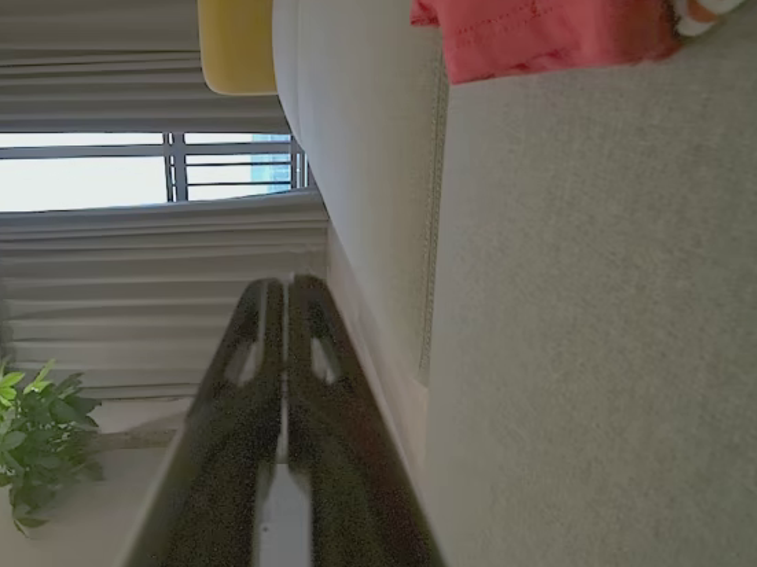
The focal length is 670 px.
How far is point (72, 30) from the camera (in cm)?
356.1
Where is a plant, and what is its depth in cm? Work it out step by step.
Pixel: (30, 438)
Endpoints: (29, 382), (38, 524)
Span in the image = sqrt((38 - 29)^2 + (524 - 382)^2) = 142 px
Actual span ≈ 70.8 cm
Distance from the camera = focal length * actual span / span in the image = 670 * 70.8 / 142 = 334.1 cm
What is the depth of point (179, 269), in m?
4.06
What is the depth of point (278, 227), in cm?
398.9
